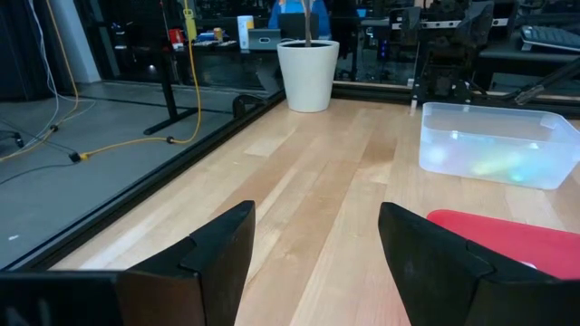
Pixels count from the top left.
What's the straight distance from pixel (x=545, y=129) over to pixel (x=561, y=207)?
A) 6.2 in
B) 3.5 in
A
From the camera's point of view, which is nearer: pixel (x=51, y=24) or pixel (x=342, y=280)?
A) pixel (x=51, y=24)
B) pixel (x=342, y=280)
B
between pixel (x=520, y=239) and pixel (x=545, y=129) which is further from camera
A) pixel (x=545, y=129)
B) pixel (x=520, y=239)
A
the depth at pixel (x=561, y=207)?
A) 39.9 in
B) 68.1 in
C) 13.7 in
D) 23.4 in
C
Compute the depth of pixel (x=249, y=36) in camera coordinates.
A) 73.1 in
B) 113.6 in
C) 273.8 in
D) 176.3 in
A
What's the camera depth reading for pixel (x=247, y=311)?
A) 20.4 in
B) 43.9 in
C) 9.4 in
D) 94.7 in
C
